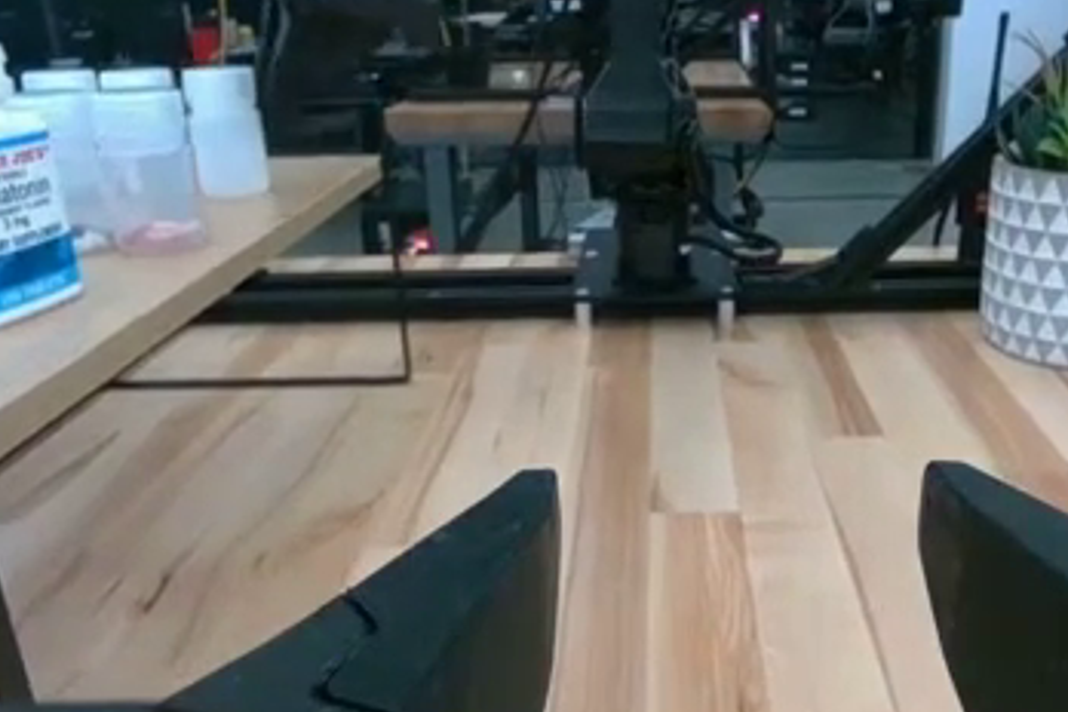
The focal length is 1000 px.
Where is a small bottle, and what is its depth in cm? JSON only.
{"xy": [139, 115], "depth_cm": 37.6}
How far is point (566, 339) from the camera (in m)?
0.72
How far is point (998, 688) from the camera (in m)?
0.09
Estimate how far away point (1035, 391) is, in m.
0.61
